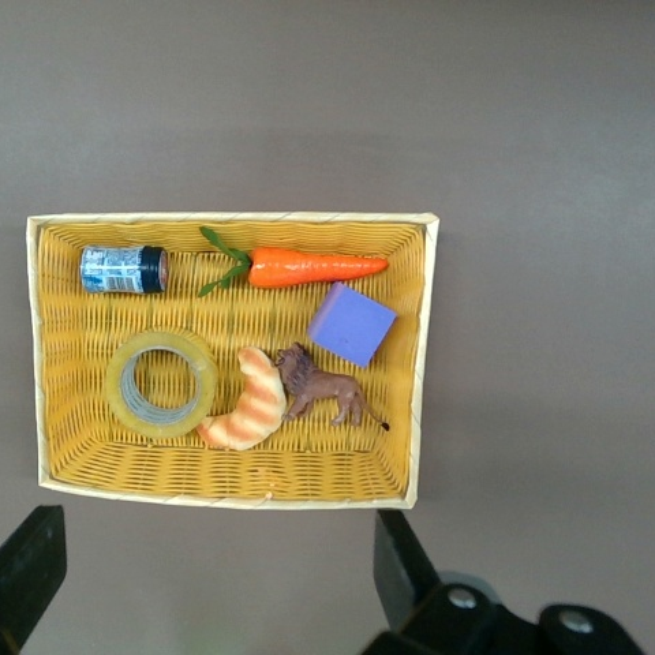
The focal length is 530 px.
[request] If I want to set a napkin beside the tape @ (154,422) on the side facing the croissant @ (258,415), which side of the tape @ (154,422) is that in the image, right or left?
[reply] Right.
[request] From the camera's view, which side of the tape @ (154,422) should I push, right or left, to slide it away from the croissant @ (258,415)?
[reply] Right.
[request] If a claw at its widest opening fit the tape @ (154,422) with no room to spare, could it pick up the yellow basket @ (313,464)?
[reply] No.
